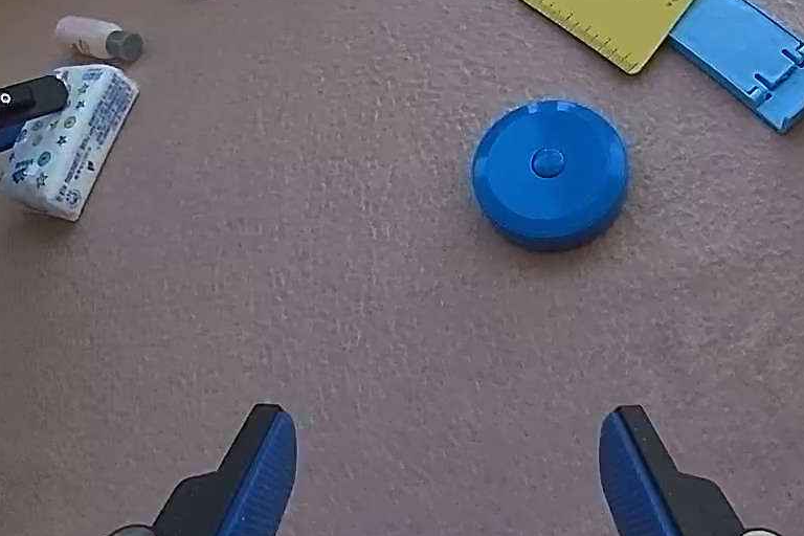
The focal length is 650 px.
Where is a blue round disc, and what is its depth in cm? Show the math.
Location: (549, 170)
Endpoints: (473, 175), (628, 175)
Size in the image = 628 − 473 = 155 px
Actual size ≈ 4.9 cm
Depth = focal length × actual size ÷ size in the image = 650 × 4.9 ÷ 155 = 20.5 cm
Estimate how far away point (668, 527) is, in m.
0.08
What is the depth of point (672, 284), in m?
0.19
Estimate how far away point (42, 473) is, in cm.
22.6
